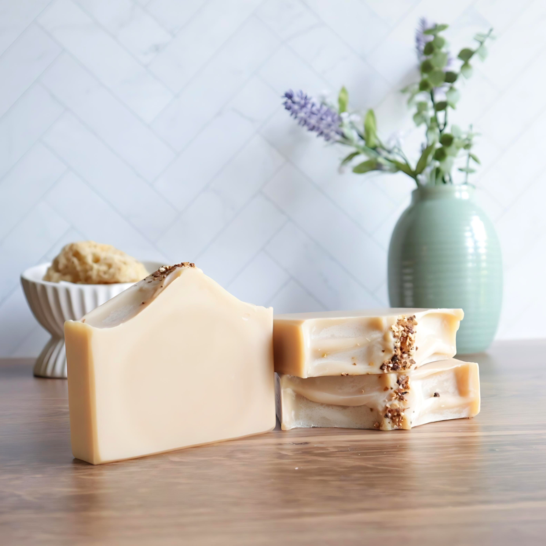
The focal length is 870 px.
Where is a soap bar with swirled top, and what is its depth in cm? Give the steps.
Position in the image: (380, 397)
Endpoints: (277, 406), (478, 389)
Span in pixels = sqrt((478 - 277)^2 + (406 - 389)^2) = 202 px
True span ≈ 9.9 cm
Depth = focal length * true span / span in pixels = 870 * 9.9 / 202 = 42.6 cm
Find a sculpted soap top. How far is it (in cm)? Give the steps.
Position in the image: (169, 369)
Endpoints: (69, 403), (271, 333)
Span in pixels = sqrt((271 - 69)^2 + (403 - 333)^2) = 214 px
True span ≈ 9.6 cm
Depth = focal length * true span / span in pixels = 870 * 9.6 / 214 = 39.0 cm
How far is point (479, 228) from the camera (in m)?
0.62
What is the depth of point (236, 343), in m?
0.41
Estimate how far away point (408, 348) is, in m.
0.42
